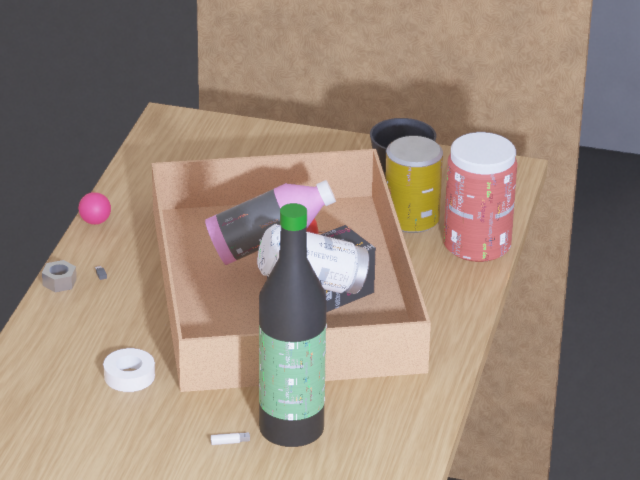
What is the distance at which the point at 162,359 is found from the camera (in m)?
2.70

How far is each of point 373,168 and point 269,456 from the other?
0.56 meters

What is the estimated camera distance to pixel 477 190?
2.82m

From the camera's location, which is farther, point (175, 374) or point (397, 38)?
point (397, 38)

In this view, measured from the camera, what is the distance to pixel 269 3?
11.129 ft

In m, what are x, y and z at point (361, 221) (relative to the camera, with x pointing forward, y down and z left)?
(2.955, -0.025, -0.055)

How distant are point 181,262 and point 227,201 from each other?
14.8cm

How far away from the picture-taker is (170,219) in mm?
2953

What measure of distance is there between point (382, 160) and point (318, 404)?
1.767 feet

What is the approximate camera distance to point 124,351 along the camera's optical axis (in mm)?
2680

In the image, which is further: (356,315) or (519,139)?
(519,139)

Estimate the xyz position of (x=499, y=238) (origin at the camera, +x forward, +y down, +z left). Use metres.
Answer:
(2.866, -0.002, -0.232)

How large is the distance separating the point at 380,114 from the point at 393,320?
0.74 metres

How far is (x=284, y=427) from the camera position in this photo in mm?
2548

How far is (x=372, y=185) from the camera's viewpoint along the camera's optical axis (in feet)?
9.83

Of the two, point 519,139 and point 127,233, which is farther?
point 519,139

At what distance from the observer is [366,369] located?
2668 mm
